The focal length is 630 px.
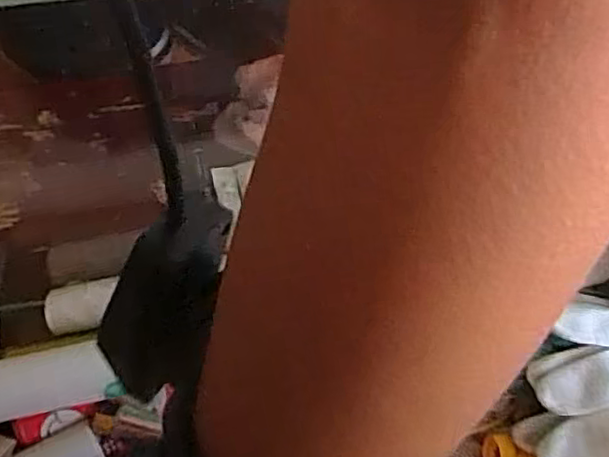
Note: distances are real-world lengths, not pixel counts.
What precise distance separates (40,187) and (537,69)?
1.741 feet

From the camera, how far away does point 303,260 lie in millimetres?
145

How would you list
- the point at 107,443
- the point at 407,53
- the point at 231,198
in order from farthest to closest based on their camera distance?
the point at 231,198 > the point at 107,443 > the point at 407,53

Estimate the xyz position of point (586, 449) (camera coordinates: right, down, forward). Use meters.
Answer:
(0.167, 0.129, 0.375)

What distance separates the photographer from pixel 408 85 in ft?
0.334

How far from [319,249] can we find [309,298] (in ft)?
0.041

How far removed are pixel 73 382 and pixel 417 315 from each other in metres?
0.389

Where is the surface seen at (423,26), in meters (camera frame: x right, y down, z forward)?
(0.019, -0.032, 0.096)

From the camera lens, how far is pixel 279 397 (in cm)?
15.5

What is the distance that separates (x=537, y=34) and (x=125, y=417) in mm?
412

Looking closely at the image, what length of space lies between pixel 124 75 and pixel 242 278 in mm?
480

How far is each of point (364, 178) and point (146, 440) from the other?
0.369 meters

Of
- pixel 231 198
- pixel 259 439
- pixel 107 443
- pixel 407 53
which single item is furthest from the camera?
pixel 231 198

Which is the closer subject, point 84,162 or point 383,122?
point 383,122

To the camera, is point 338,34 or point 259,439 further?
point 259,439

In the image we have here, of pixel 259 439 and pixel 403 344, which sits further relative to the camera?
pixel 259 439

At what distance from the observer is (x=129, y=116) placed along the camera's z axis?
561 millimetres

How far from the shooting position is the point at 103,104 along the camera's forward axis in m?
0.584

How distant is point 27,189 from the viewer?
21.74 inches

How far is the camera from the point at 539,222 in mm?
95

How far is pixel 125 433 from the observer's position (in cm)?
44.0

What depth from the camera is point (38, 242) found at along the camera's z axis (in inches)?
21.14

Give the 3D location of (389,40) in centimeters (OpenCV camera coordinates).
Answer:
(1.4, -3.2, 10.3)
